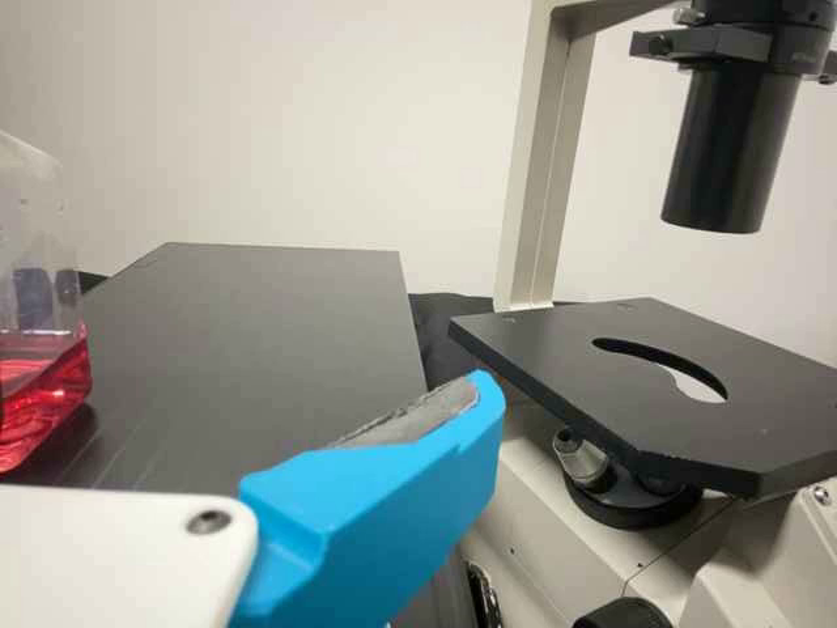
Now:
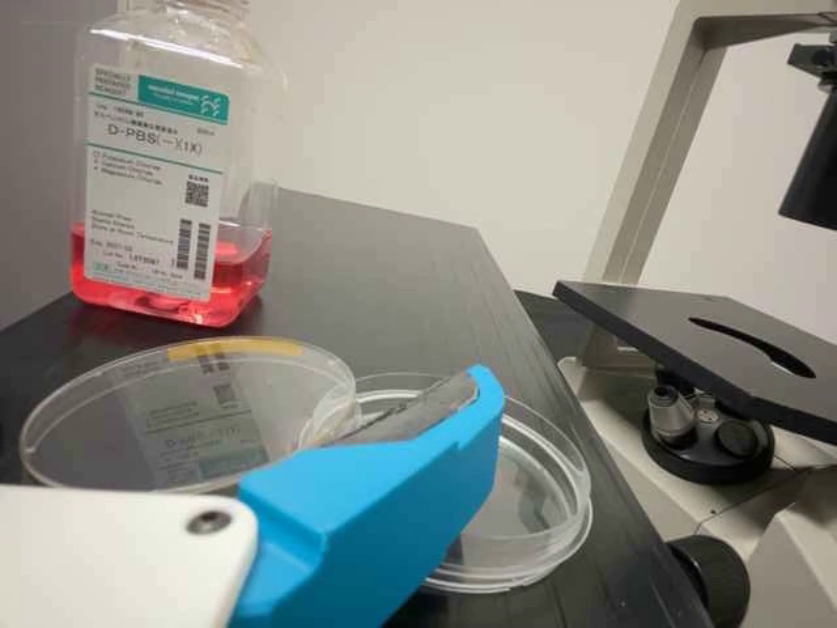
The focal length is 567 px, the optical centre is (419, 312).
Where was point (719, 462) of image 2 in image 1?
[643, 503]
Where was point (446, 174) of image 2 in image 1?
[380, 188]
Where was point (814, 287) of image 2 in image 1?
[774, 244]
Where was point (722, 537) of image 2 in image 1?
[650, 597]
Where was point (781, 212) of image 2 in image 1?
[663, 218]
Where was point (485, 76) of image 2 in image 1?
[402, 82]
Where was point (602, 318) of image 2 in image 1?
[492, 359]
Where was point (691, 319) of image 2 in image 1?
[595, 342]
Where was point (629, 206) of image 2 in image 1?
[523, 219]
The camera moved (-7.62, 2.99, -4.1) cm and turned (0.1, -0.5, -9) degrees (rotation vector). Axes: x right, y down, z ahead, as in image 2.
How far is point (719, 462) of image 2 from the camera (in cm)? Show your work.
Same point in image 1: (643, 503)
Lens distortion: small
Corrected for the turn = (643, 503) rotated by (-0.1, 0.5, 9) degrees = (616, 538)
Shift in x = 616 - 719 = -103 px
Pixels from centre = 616 - 419 = 197 px
Depth = (focal length * move right - pixels from centre * move ahead) / shift = (567 * (-7.62) - 197 * (-4.1)) / (-103) = (-4320.54 - (-807.7)) / (-103) = -3512.84 / (-103) = 34.1 cm
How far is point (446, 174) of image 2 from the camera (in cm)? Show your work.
Same point in image 1: (380, 188)
Lens distortion: small
Corrected for the turn = (380, 188) rotated by (-0.1, 0.5, 9) degrees = (405, 185)
Shift in x = 405 - 446 = -41 px
Pixels from centre = 405 - 419 = -14 px
Depth = (focal length * move right - pixels from centre * move ahead) / shift = (567 * (-7.62) - (-14) * (-4.1)) / (-41) = (-4320.54 - 57.4) / (-41) = -4377.94 / (-41) = 106.8 cm
